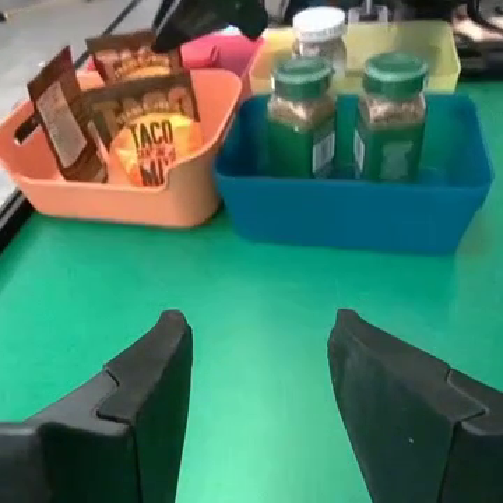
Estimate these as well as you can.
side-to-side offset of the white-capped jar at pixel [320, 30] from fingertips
Right: 7.9 cm

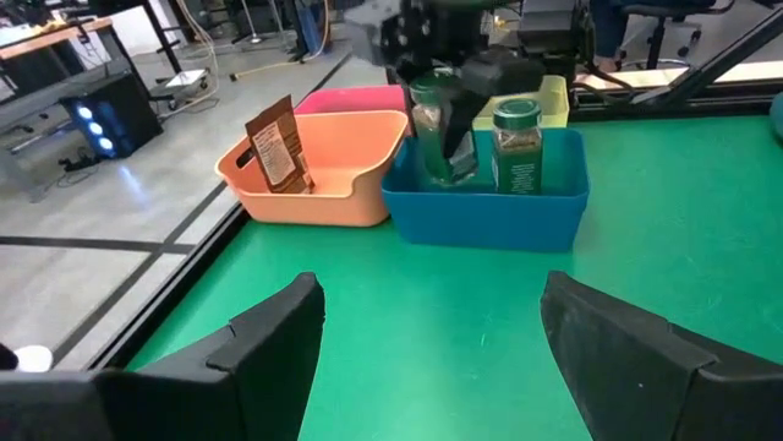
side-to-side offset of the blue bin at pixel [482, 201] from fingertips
Right: 6.8 cm

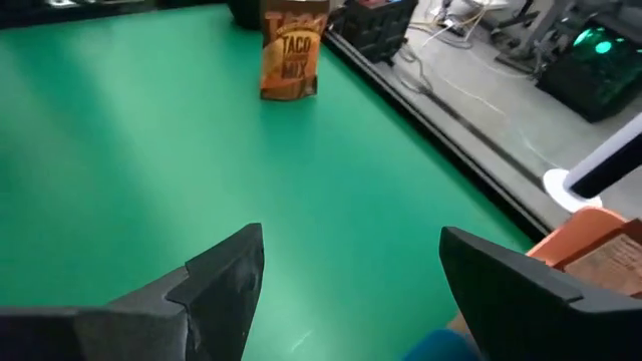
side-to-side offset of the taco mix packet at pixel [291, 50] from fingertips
Left: 4.9 cm

